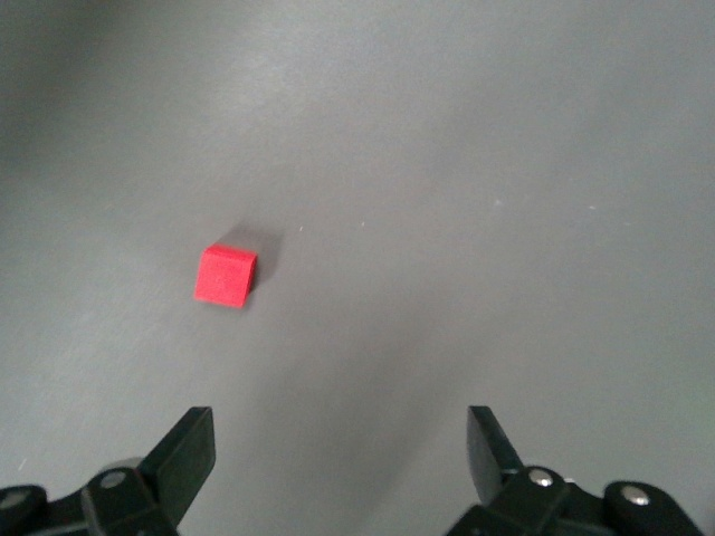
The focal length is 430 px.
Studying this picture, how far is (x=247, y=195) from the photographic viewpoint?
1.090 feet

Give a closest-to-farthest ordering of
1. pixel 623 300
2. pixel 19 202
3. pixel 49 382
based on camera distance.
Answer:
1. pixel 19 202
2. pixel 49 382
3. pixel 623 300

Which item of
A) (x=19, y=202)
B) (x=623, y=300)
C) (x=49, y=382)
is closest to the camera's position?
(x=19, y=202)

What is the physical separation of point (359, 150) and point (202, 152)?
0.118 metres

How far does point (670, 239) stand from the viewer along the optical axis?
378 mm

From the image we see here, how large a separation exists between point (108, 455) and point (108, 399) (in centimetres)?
5.0

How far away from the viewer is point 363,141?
0.335 meters

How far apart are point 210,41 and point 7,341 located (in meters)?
0.275

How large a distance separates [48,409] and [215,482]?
0.147 meters

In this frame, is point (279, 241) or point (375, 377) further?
point (375, 377)

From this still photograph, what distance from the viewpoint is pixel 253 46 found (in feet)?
1.029

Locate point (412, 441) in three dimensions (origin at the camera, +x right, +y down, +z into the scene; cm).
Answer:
(4.7, 15.4, 38.5)

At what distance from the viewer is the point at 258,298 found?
347 mm

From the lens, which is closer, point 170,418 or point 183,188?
point 183,188

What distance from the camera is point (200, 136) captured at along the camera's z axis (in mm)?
321

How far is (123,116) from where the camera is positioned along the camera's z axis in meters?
0.312

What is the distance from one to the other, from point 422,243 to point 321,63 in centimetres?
15.9

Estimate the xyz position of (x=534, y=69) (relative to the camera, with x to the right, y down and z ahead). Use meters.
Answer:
(0.138, -0.158, 0.339)

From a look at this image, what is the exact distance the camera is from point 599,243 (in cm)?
37.1

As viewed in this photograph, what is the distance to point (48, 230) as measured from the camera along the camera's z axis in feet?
1.050

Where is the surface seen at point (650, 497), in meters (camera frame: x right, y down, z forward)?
(0.063, 0.050, 0.093)

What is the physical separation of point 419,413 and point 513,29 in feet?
1.063
